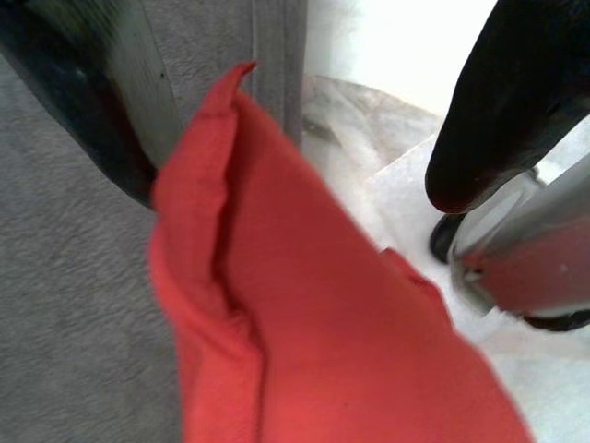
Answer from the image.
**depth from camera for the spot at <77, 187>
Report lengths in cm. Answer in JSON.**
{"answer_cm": 17.2}

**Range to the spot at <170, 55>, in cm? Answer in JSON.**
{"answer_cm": 19.5}

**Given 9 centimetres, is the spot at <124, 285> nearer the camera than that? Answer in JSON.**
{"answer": false}

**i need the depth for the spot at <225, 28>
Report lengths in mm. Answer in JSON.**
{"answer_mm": 213}

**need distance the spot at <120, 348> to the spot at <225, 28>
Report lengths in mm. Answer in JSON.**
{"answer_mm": 183}

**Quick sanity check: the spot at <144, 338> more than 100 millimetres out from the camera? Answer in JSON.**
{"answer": true}

